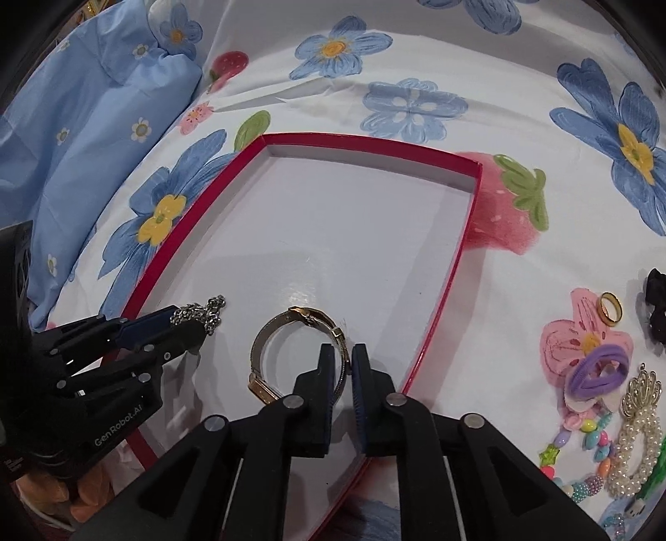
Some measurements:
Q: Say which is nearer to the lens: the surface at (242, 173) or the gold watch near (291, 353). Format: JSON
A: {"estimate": "gold watch near (291, 353)"}
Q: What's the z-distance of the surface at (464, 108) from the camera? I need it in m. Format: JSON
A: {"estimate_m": 0.185}
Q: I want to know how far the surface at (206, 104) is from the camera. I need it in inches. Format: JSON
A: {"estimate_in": 12.9}
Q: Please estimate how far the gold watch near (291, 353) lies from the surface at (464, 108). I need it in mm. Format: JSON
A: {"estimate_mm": 264}
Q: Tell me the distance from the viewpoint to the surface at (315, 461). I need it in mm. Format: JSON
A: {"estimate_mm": 109}
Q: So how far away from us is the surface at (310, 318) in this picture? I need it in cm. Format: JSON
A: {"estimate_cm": 14.2}
